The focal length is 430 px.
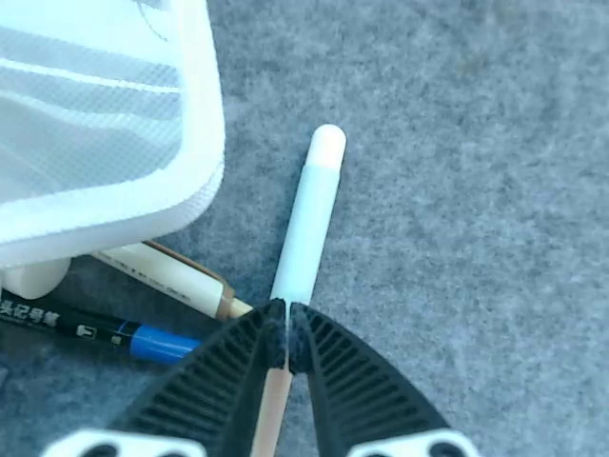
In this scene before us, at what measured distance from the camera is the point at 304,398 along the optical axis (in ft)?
0.435

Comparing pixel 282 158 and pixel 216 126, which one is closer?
pixel 216 126

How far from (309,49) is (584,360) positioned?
13.3 centimetres

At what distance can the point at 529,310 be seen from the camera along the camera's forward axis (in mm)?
133

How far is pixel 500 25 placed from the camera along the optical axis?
0.484 feet

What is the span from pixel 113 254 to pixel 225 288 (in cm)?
3.6

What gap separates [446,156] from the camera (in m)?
0.142

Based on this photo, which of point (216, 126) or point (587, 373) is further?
point (587, 373)

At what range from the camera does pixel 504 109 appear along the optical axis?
5.63 inches

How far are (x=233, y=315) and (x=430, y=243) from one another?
0.066 meters

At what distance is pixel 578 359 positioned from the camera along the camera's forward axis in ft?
0.427

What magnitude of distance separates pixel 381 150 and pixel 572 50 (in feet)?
0.240

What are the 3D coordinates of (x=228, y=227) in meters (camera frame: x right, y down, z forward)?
(-0.029, -0.001, 0.141)

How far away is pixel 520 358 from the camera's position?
131mm

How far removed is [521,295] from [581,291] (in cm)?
1.8

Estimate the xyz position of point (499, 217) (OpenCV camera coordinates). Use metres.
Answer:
(0.059, -0.004, 0.138)

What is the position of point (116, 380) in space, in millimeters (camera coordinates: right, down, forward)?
(-63, 48, 136)

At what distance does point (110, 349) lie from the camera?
0.450 feet

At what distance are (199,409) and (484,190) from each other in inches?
4.18

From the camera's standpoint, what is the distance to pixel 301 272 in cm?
12.9
